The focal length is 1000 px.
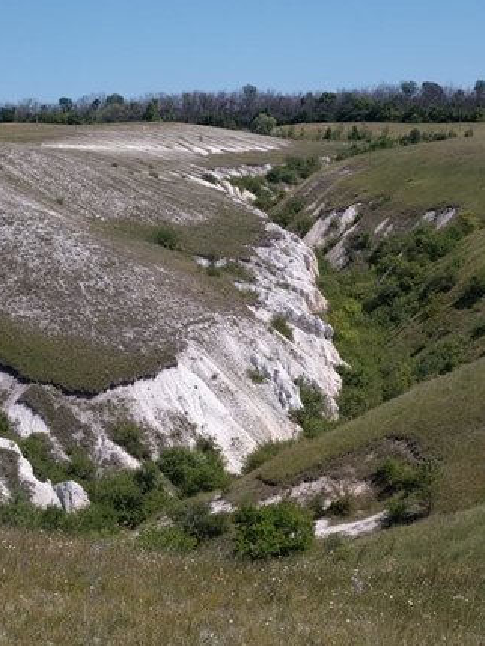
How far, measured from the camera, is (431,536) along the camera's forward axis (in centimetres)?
2605

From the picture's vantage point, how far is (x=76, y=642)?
8.60m

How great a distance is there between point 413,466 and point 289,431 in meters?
16.3

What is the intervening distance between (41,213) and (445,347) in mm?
26764

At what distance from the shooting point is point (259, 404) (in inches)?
1990

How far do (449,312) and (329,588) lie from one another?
170ft

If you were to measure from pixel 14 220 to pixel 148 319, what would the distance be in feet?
45.0

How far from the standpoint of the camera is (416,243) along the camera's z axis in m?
78.8

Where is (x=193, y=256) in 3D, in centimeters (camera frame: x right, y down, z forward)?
(-329, -444, 6691)

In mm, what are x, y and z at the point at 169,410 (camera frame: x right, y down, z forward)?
(-3361, 4016, 45697)

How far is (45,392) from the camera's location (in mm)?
43770

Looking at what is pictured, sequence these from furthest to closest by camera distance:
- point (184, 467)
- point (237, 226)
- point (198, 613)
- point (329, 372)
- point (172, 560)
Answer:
point (237, 226), point (329, 372), point (184, 467), point (172, 560), point (198, 613)

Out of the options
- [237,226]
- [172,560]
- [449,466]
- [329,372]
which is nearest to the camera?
[172,560]

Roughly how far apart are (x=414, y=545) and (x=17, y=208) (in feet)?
145

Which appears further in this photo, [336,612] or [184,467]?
[184,467]

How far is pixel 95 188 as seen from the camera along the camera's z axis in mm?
78143

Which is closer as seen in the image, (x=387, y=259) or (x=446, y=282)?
(x=446, y=282)

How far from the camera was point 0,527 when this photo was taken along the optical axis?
1672 centimetres

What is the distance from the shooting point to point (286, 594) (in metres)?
11.5

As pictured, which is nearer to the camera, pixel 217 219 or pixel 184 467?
pixel 184 467

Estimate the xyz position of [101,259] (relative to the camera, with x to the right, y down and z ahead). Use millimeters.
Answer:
(-8162, -3663, 57613)

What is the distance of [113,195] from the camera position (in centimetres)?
7769

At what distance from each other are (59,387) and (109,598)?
34.5 metres
